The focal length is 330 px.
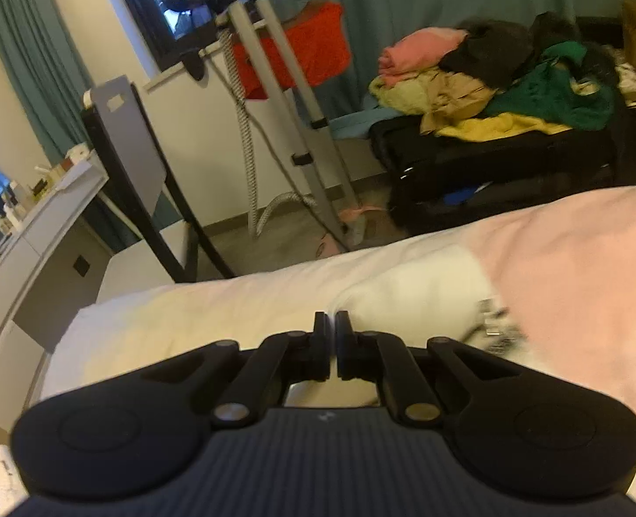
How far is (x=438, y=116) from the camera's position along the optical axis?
72.4cm

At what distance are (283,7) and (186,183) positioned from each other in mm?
995

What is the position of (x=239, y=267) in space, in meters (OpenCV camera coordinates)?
(-0.350, 0.042, 1.422)

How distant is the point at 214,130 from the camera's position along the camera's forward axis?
134.6cm

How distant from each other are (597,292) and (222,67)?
140.3cm

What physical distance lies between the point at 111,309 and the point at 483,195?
731 millimetres

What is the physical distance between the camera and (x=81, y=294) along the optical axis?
143.0 cm

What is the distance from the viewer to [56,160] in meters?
1.343

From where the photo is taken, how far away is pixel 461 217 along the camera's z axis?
2.244ft

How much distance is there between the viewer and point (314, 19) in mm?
636

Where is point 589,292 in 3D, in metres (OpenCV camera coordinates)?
(0.188, 0.026, 0.168)

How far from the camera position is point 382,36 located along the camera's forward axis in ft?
3.027

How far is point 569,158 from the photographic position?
1.818 feet

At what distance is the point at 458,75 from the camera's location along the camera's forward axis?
2.287 ft

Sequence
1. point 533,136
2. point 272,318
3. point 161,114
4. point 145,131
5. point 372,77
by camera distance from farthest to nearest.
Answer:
point 161,114, point 372,77, point 145,131, point 533,136, point 272,318

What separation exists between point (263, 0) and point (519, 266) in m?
0.828

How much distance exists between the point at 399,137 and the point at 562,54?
53.5 cm

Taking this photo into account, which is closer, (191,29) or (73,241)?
(191,29)

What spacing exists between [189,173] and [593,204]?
1624 mm

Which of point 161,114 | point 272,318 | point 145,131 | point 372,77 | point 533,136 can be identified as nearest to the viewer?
point 272,318

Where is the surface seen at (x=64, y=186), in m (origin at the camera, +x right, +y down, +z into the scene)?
(-1.084, -0.289, 1.054)

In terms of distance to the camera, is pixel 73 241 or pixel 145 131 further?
pixel 73 241

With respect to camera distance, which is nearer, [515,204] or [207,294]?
[207,294]
